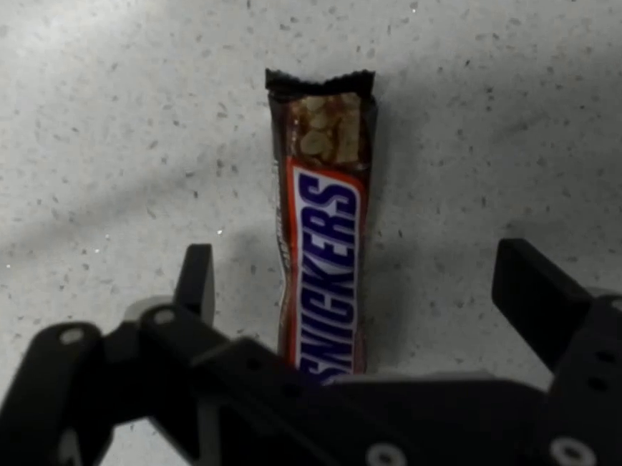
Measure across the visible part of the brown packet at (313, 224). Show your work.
Physical size ≈ 2.9 cm
Edges: (277, 227), (365, 222)
Size in pixels = √((365 - 277)² + (227 - 222)²) = 88 px
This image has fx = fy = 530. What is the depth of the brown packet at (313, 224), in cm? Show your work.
Depth = focal length · physical size / size in pixels = 530 · 2.9 / 88 = 17.5 cm
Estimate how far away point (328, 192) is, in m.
0.165
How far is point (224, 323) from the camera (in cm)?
20.3
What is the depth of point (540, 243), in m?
0.190
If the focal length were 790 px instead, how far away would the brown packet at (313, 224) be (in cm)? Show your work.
Depth = focal length · physical size / size in pixels = 790 · 2.9 / 88 = 26.0 cm
